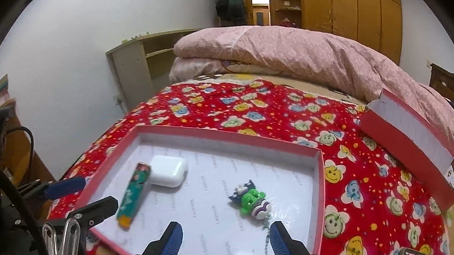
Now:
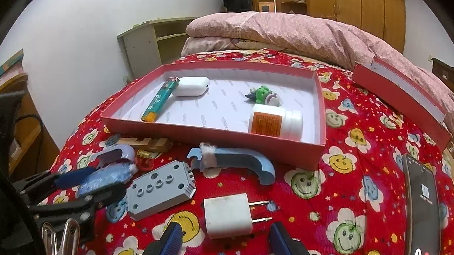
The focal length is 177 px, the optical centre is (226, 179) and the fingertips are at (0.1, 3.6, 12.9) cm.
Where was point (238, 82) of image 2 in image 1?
[224, 160]
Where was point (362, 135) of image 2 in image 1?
[360, 245]
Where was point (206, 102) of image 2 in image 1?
[183, 202]
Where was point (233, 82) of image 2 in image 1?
[217, 159]
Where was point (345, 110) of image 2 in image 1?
[349, 203]
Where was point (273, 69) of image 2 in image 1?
[266, 144]
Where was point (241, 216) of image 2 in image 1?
out of view
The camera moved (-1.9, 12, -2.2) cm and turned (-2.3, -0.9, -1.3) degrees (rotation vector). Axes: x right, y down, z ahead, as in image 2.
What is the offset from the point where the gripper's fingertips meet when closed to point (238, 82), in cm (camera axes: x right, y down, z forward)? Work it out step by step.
Match in image 1: (224, 160)
Lens distortion: too large to triangulate
Depth ≈ 25.0 cm
Right of the camera ≈ 2.0 cm
Down from the camera ≈ -15.4 cm
From the fingertips = (right, down, depth) - fingertips = (2.0, -15.4, 25.0) - (0.1, 3.6, 12.9) = (1.9, -19.0, 12.1) cm
Would the fingertips close on that exact spot? no
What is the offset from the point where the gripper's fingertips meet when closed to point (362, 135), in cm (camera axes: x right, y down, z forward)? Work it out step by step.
Match in image 1: (360, 245)
Lens distortion: too large to triangulate
Depth ≈ 16.2 cm
Right of the camera ≈ 16.4 cm
Down from the camera ≈ -5.2 cm
From the fingertips = (right, down, depth) - fingertips = (16.4, -5.2, 16.2) - (0.1, 3.6, 12.9) = (16.3, -8.8, 3.3) cm
Would the fingertips close on that exact spot? no
